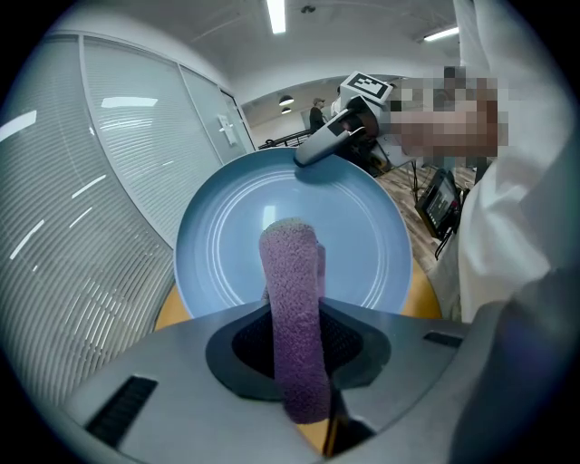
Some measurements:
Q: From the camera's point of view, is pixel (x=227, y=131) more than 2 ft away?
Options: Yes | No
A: Yes
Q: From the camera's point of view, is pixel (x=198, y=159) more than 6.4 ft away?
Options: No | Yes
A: No
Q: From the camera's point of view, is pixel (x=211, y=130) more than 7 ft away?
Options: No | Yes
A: No
